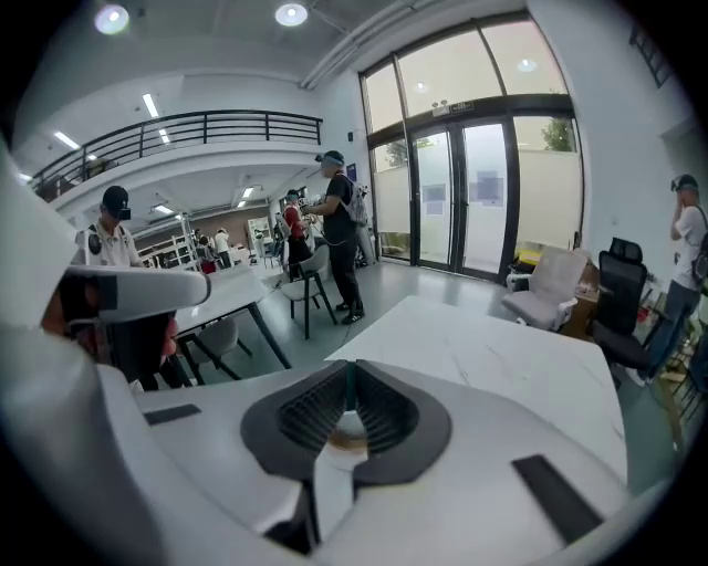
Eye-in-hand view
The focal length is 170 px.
From where the picture was taken, point [398, 258] is about 3.5 m away.
Between point [393, 145] and point [251, 286], the one lying at greater depth is point [393, 145].
Seen from the camera, point [337, 145] lies further off than point [414, 303] by about 2.6 m.
For point [446, 159] versus point [391, 134], the deeper object is point [391, 134].
The actual distance between point [398, 258] and point [337, 145] is close to 2.9 m.
